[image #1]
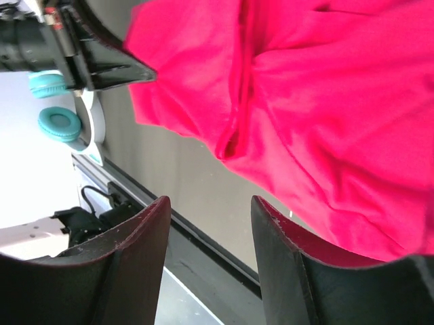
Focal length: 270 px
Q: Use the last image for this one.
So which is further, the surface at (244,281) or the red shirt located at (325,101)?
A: the surface at (244,281)
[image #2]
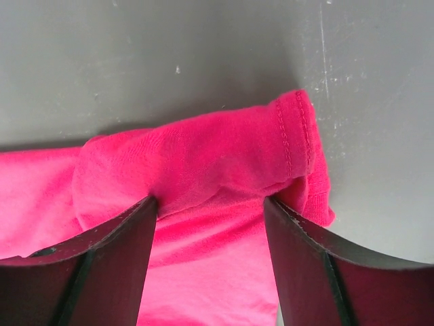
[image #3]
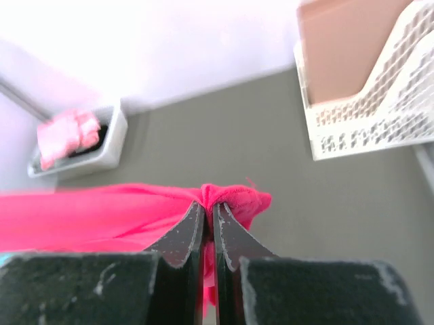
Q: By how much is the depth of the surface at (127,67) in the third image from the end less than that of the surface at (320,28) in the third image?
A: 4.9 inches
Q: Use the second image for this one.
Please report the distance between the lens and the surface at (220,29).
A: 4.3 inches
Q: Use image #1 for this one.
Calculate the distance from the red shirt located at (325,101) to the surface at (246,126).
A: 3.1 inches
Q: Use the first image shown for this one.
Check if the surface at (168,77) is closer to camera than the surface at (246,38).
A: no
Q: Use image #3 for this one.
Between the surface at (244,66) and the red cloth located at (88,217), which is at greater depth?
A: the surface at (244,66)
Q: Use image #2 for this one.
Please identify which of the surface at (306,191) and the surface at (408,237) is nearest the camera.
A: the surface at (306,191)
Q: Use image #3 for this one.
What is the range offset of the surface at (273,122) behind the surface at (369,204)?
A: 8.2 inches
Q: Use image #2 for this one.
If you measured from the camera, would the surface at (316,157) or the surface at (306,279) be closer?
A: the surface at (306,279)
